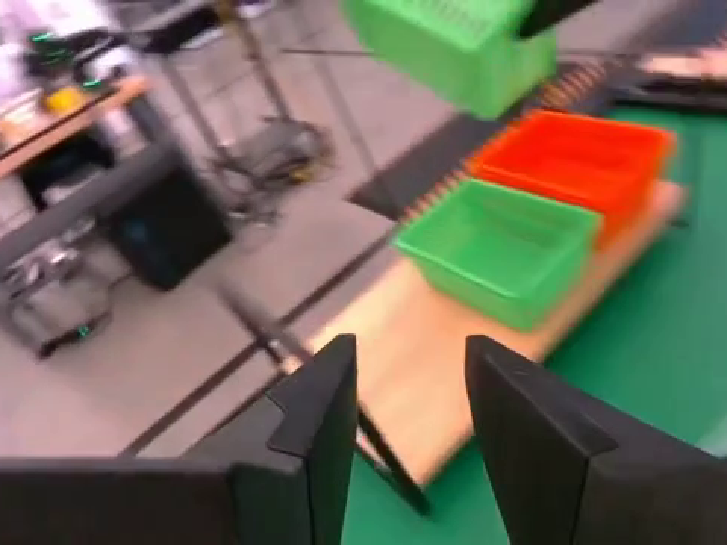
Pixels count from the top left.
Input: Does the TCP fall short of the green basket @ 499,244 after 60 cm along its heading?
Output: nope
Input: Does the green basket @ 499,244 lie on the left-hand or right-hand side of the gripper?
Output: right
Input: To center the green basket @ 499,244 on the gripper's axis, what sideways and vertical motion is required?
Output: 12.9 cm to the right; 8.8 cm down
